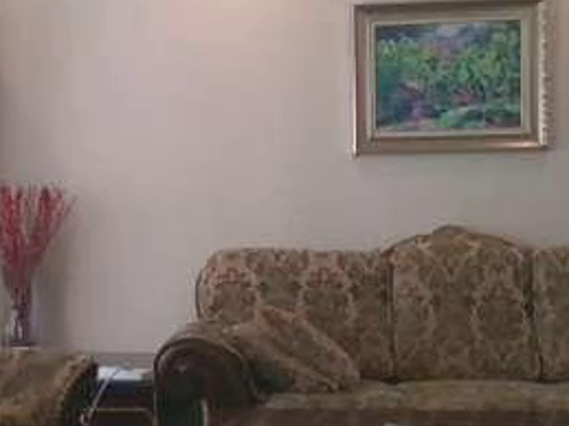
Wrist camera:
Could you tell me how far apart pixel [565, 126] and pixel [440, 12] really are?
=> 0.70 m
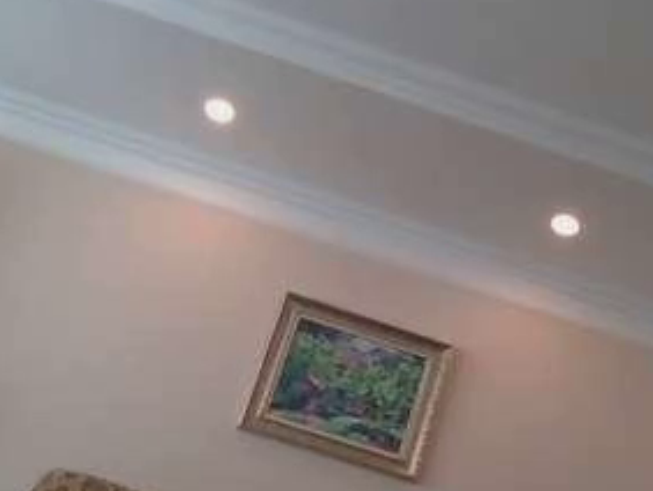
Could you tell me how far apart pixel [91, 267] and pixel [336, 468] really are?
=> 1.39 m
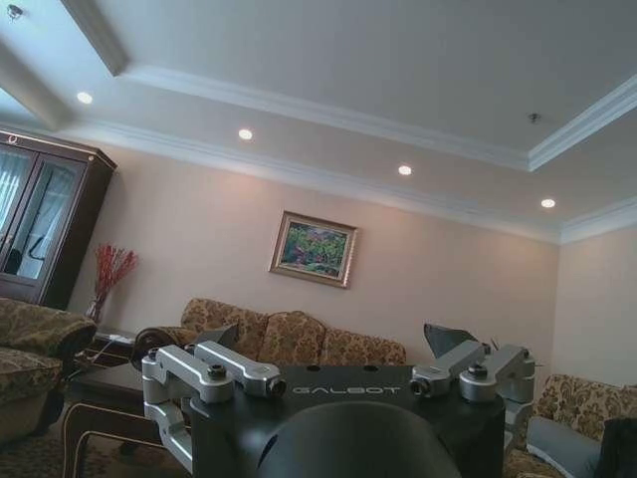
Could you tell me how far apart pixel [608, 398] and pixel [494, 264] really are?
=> 1.95 m
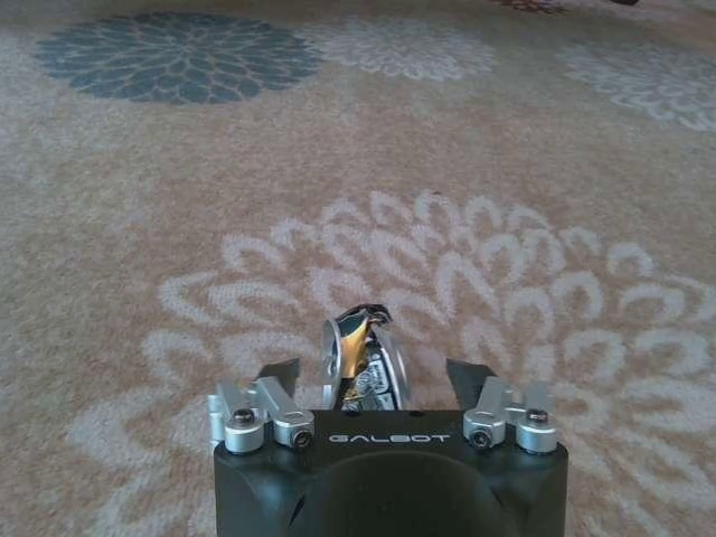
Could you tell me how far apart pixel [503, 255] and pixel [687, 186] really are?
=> 0.28 m
